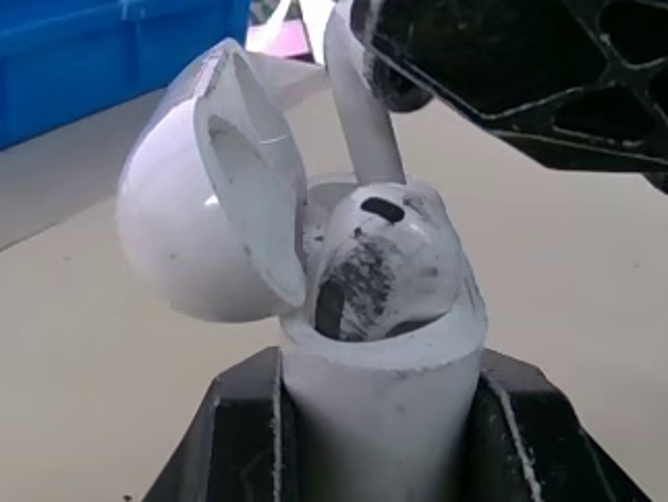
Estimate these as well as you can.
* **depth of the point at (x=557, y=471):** 2.7 inches
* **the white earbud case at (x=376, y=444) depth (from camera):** 3.0 inches
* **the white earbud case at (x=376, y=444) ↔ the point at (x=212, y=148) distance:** 1.2 inches
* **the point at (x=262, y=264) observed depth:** 2.7 inches
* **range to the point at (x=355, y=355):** 2.8 inches
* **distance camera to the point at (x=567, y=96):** 3.2 inches
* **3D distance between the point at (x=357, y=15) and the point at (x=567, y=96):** 0.9 inches
